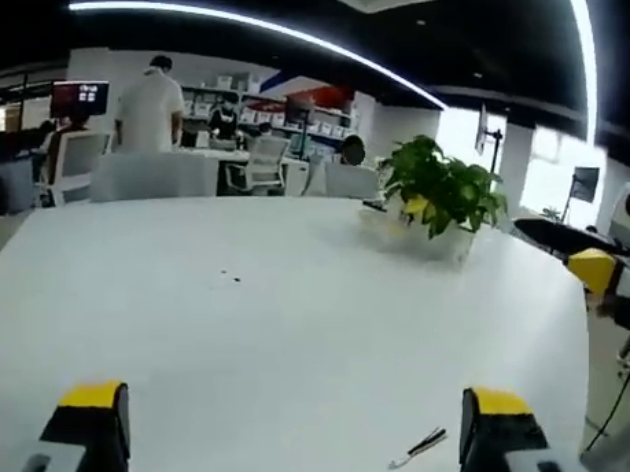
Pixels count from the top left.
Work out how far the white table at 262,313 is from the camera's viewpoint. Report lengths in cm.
I'd estimate 40.2 cm.
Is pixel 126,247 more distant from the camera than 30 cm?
Yes
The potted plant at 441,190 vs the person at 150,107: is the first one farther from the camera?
No
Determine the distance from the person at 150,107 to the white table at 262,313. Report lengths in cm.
It comes to 216.3 cm.
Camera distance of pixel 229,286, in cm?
Estimated at 45.9 cm.
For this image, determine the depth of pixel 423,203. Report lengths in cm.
69.4 cm or so.
